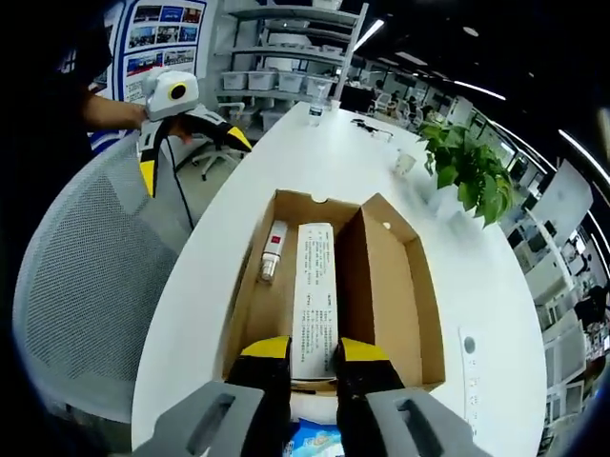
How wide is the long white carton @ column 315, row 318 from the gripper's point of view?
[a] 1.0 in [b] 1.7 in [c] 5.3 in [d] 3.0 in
[a]
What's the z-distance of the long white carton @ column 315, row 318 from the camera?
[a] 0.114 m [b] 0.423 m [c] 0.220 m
[a]
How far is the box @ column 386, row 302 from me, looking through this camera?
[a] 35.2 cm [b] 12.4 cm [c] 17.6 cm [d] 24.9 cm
[d]
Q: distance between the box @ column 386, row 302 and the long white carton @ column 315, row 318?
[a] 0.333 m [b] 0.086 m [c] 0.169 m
[c]
